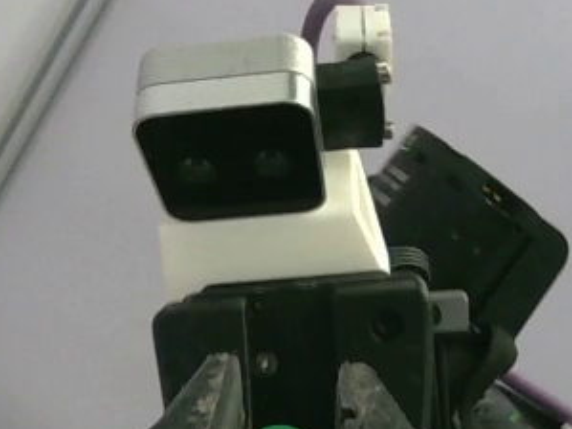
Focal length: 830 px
<question>which one closer to camera, the point at x=77, y=259 or the point at x=421, y=426? Use a full sentence.</question>
<answer>Between the point at x=77, y=259 and the point at x=421, y=426, the one that comes first in depth is the point at x=421, y=426.</answer>
<question>Estimate the camera's range to the point at x=293, y=2. Report lengths in m. Use a full sentence.</question>
<answer>From the viewpoint of this photo, the point at x=293, y=2 is 0.794 meters away.</answer>
<question>How far off is the point at x=307, y=274 from the point at x=293, y=2? Report lengths in m. Use a full sentence.</question>
<answer>The straight-line distance between the point at x=293, y=2 and the point at x=307, y=274 is 0.618 meters.</answer>
<question>I want to know how far the point at x=341, y=315 is from the point at x=360, y=136. Report lengths in m. Use a full sentence.</question>
<answer>distance from the point at x=341, y=315 to the point at x=360, y=136 is roughly 0.047 meters</answer>
<question>Depth reading at the point at x=341, y=315? Report lengths in m. Use a full sentence.</question>
<answer>From the viewpoint of this photo, the point at x=341, y=315 is 0.189 meters away.</answer>
<question>distance from camera to the point at x=360, y=136? Report lengths in m. Use a full sentence.</question>
<answer>The z-distance from the camera to the point at x=360, y=136 is 0.209 meters.</answer>
<question>Camera distance of the point at x=140, y=119? Report lengths in m. Use a full sentence.</question>
<answer>The point at x=140, y=119 lies at roughly 0.186 meters from the camera.</answer>
<question>Need depth of the point at x=307, y=274 from the camera. Report lengths in m. Use a full sentence.</question>
<answer>The point at x=307, y=274 has a depth from the camera of 0.214 meters.</answer>
